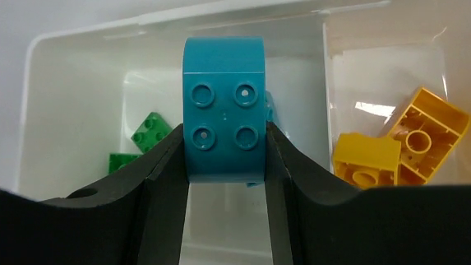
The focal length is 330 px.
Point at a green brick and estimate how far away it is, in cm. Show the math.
Location: (154, 128)
Endpoints: (137, 145), (163, 119)
Apparent size = √((163 − 137)² + (145 − 119)²) = 37 px
Real size ≈ 3.2 cm
Depth = focal length × real size / apparent size = 330 × 3.2 / 37 = 28.5 cm
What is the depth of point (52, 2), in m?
0.36
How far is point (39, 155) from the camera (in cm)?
23.0
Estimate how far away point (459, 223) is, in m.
0.03
